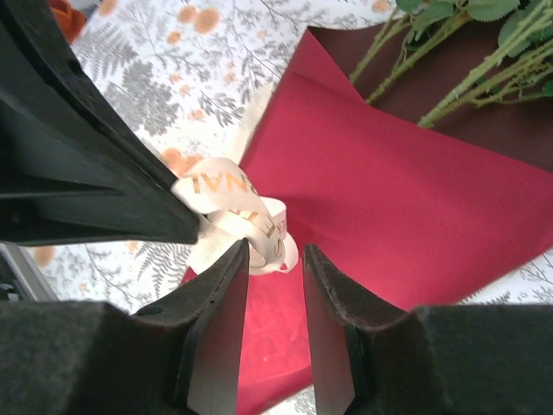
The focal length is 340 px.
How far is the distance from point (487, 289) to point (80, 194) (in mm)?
309

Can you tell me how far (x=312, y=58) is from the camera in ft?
1.062

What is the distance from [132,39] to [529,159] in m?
0.545

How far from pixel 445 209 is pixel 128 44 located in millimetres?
509

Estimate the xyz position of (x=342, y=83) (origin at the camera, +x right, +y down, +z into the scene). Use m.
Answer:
(0.060, -0.114, 0.314)

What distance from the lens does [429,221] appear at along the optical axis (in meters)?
0.279

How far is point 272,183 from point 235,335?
23.8 cm

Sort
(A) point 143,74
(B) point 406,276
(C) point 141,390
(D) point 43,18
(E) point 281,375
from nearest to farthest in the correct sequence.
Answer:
(C) point 141,390, (D) point 43,18, (B) point 406,276, (E) point 281,375, (A) point 143,74

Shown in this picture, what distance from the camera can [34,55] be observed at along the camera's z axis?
4.71 inches

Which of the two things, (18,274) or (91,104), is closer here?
(91,104)

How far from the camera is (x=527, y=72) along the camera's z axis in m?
0.296

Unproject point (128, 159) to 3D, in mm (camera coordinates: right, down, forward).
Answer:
(-58, -19, 135)

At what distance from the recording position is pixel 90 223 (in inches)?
5.82

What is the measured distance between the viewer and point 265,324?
31.9 centimetres

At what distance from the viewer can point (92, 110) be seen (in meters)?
0.131

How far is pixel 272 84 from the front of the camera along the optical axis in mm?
413

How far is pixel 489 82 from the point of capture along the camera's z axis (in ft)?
0.983

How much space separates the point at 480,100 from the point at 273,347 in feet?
0.967

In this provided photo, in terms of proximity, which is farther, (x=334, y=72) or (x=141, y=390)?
(x=334, y=72)

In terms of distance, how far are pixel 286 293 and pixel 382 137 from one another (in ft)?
0.535

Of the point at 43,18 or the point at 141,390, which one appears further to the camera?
the point at 43,18

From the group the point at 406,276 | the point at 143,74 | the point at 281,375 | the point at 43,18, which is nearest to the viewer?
the point at 43,18

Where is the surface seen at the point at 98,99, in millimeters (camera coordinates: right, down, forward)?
(-71, -43, 137)
